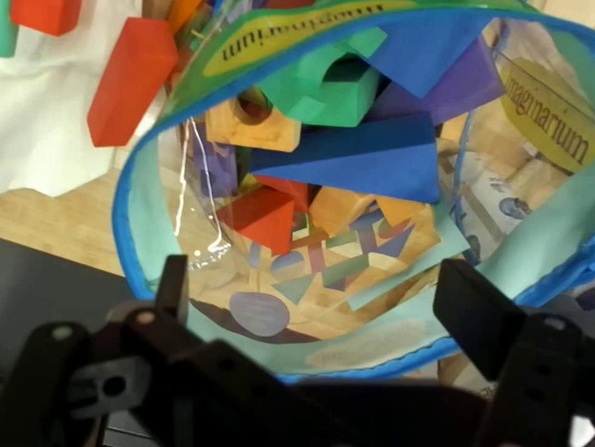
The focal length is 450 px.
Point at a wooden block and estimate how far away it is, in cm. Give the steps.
Location: (144, 58)
Endpoints: (104, 72), (155, 95)
Apparent size = √((155 − 104)² + (95 − 72)²) = 56 px
Physical size ≈ 4.8 cm
Distance from the camera = focal length × physical size ÷ apparent size = 450 × 4.8 ÷ 56 = 38.6 cm
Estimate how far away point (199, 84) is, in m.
0.21
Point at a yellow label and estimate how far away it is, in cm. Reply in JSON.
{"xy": [548, 112], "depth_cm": 32.8}
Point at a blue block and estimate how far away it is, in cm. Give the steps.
Location: (375, 157)
Endpoints: (250, 171), (436, 157)
Apparent size = √((436 − 250)² + (171 − 157)²) = 187 px
Physical size ≈ 14.7 cm
Distance from the camera = focal length × physical size ÷ apparent size = 450 × 14.7 ÷ 187 = 35.4 cm
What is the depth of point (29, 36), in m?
0.41
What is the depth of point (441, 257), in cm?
35.4
